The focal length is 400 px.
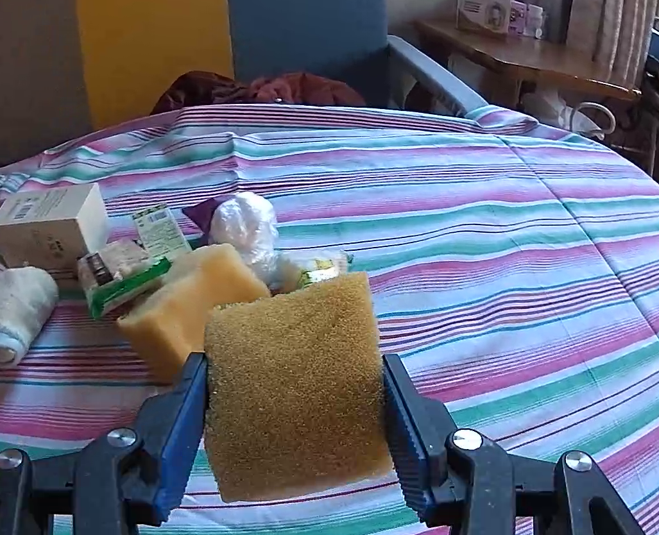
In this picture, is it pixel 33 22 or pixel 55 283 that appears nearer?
pixel 55 283

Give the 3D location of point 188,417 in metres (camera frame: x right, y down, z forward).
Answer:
(-0.035, 0.038, 0.090)

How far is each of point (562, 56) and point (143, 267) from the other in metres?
1.231

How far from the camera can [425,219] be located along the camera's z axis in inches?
13.37

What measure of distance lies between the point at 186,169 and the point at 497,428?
1.193 ft

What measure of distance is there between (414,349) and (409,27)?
118.7 cm

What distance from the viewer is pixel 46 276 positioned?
23.2 centimetres

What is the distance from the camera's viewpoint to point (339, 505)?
16.9cm

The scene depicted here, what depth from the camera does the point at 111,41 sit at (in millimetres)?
719

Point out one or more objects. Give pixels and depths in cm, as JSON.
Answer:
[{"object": "brown sponge", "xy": [296, 381], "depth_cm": 10.8}, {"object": "striped tablecloth", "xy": [520, 272], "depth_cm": 29.1}]

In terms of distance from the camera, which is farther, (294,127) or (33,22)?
(33,22)

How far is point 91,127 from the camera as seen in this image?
82.4cm

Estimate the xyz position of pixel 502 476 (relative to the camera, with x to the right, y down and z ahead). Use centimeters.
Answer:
(3.5, 4.2, 6.6)

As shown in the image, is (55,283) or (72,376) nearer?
(72,376)

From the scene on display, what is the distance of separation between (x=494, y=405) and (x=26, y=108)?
3.811ft

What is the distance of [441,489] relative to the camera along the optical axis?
6.7cm

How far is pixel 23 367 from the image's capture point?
0.205 metres

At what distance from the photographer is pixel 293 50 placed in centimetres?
81.6
